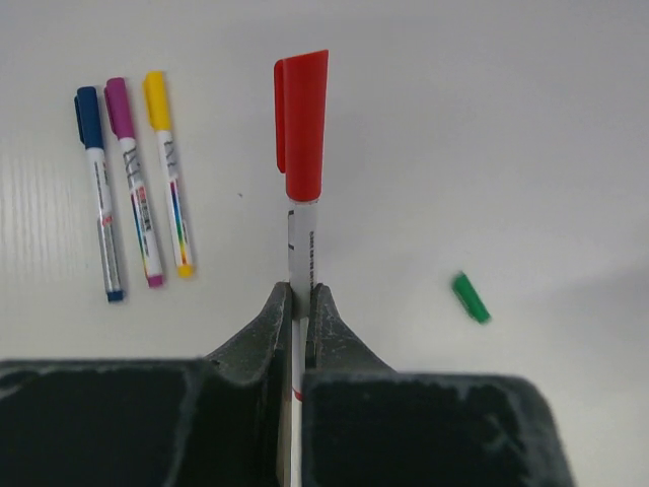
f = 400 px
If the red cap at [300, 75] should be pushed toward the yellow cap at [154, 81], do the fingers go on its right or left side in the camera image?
right

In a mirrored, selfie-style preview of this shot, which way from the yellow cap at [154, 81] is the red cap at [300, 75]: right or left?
left

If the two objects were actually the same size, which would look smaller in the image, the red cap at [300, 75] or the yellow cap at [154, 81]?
the yellow cap

